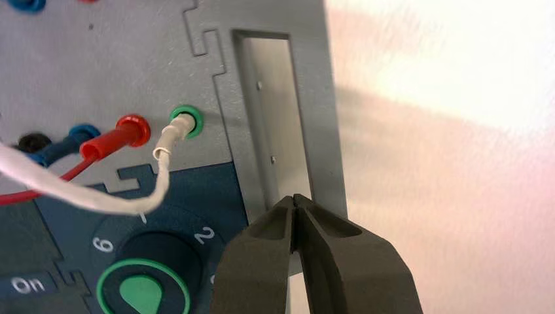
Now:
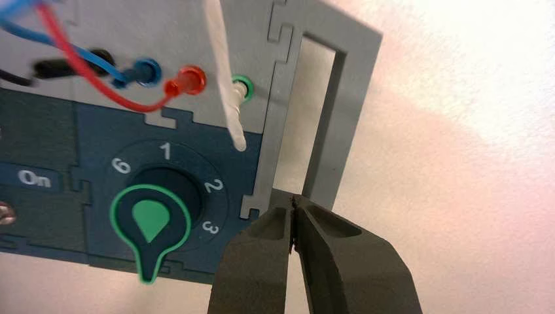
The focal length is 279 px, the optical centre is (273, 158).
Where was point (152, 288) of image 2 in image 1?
out of view
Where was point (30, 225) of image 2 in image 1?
out of view
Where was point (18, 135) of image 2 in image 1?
out of view
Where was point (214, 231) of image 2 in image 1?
out of view
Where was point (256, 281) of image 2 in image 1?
on the gripper
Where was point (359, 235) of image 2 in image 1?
on the gripper
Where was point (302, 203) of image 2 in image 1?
on the gripper
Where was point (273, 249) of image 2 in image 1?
on the gripper
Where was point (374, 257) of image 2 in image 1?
on the gripper
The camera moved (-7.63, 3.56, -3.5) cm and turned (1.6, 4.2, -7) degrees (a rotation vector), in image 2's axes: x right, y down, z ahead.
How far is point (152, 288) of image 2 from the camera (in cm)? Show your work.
Same point in image 1: out of view, so can't triangulate
Depth by eye ≈ 18.9 cm
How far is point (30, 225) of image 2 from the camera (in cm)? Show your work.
Same point in image 1: out of view, so can't triangulate
Depth by eye ≈ 17.1 cm
